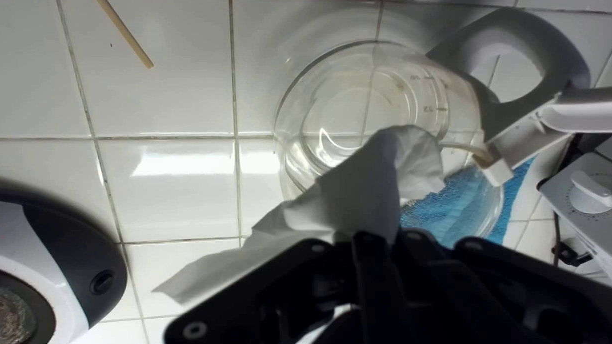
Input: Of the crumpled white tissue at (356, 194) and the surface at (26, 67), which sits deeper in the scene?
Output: surface at (26, 67)
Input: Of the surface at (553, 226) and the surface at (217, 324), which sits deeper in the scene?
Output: surface at (553, 226)
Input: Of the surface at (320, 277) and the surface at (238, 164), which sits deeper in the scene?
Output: surface at (238, 164)
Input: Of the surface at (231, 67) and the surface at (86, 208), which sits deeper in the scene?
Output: surface at (86, 208)
